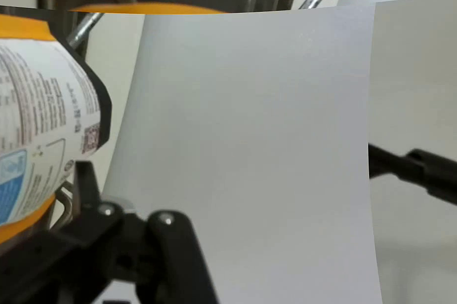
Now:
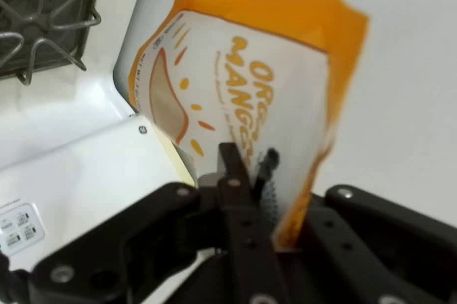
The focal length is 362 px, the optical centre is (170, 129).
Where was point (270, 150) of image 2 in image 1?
moved
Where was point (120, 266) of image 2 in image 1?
on the gripper
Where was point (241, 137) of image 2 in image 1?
moved
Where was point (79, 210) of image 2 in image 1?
out of view
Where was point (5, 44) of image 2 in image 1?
out of view
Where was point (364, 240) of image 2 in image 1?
on the gripper
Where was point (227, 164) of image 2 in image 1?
on the gripper
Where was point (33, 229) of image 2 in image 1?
out of view
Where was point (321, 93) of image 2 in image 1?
moved
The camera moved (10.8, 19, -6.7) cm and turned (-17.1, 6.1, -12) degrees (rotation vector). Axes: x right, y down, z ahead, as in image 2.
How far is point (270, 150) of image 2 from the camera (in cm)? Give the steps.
In image 1: it moved, so can't triangulate
Depth by eye ≈ 12.6 cm
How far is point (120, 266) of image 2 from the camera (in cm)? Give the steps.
In image 1: it moves with the camera, so can't triangulate
Depth by eye ≈ 8.8 cm
